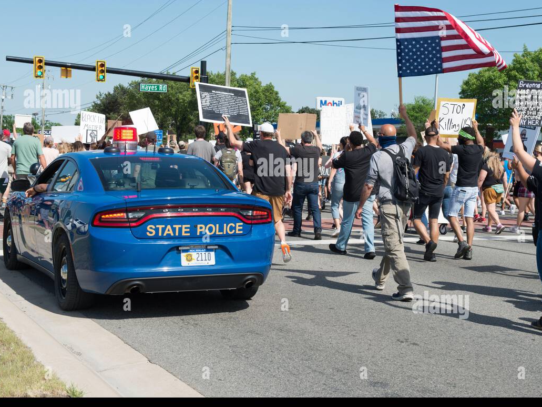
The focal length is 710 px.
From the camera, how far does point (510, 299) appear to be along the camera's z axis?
7952 millimetres

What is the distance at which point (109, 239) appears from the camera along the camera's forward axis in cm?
607

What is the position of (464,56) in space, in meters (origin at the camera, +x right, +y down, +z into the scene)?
(3.25, -2.47, 11.73)

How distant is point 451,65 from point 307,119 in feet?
26.1

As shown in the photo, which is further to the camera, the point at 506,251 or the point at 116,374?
the point at 506,251

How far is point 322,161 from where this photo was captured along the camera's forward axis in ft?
66.1

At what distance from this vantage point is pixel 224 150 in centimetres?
1437

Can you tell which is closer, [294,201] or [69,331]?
[69,331]

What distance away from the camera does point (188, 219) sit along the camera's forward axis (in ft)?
20.4

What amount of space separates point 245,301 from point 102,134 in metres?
17.4

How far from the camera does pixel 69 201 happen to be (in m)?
6.73

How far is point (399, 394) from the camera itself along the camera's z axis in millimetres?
4633

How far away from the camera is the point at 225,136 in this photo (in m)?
14.3

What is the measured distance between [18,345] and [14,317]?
1090 mm

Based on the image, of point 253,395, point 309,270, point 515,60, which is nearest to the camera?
point 253,395

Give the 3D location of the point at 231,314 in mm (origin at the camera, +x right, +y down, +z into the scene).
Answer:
(-387, 1070, 6875)

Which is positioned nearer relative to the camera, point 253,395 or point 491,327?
point 253,395

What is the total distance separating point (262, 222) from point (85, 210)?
5.31 feet

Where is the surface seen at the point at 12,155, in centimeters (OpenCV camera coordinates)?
(-547, -102, 1505)

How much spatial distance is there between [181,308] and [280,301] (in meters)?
1.09

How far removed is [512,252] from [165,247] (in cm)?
756

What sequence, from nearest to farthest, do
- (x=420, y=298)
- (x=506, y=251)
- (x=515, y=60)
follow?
(x=420, y=298) < (x=506, y=251) < (x=515, y=60)

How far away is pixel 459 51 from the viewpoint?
1176cm
